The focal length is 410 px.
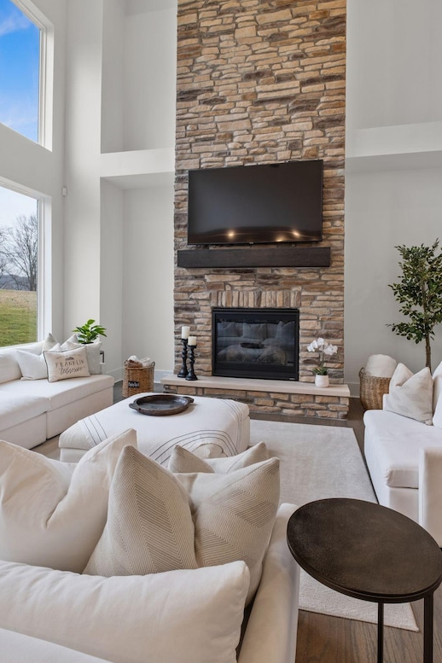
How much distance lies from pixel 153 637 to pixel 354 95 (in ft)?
18.8

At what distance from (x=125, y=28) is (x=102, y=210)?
2.77m

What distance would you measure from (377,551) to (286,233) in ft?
12.4

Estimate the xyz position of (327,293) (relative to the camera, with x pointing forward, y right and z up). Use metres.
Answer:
(4.50, 1.16, 0.42)

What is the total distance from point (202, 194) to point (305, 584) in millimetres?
3993

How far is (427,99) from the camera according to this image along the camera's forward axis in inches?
187

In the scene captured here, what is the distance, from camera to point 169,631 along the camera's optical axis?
0.67 metres

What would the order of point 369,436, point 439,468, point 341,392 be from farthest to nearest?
point 341,392, point 369,436, point 439,468

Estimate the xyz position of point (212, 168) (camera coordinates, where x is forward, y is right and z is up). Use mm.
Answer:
(4720, -95, 1904)

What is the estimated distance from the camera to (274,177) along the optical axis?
451cm

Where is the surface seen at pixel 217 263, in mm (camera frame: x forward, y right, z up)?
(4701, -44, 788)

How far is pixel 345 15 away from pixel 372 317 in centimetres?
337

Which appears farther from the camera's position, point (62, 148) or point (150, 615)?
point (62, 148)

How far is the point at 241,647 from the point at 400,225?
16.6ft

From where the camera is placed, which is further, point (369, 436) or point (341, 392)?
point (341, 392)

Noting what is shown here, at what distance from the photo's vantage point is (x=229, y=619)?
0.69 meters

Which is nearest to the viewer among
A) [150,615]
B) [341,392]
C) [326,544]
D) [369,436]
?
[150,615]

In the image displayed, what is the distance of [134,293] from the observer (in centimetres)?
604

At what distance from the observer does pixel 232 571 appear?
0.71 meters

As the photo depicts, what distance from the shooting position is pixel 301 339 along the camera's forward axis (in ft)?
15.1

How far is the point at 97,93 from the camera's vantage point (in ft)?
17.1

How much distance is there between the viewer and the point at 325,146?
4372mm

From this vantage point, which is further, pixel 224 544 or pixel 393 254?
pixel 393 254
